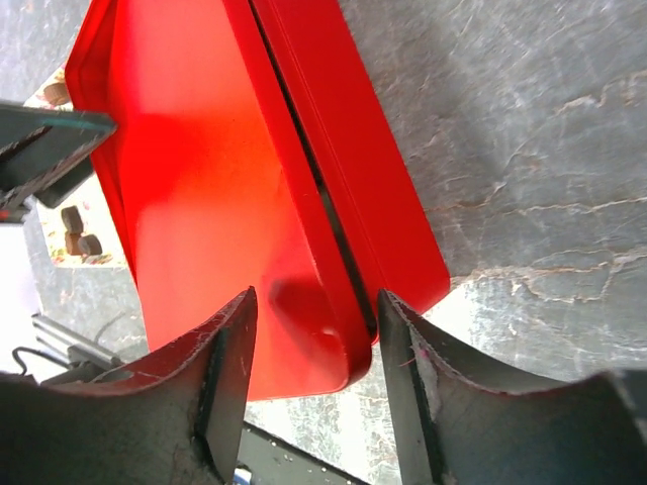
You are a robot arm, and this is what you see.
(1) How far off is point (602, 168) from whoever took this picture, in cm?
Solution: 15.1 cm
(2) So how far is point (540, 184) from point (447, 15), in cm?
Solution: 8.6 cm
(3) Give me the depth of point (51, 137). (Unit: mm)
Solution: 243 mm
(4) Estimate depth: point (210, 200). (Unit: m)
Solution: 0.179 m
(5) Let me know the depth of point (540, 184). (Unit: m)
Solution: 0.166 m
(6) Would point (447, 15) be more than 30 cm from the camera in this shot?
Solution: No
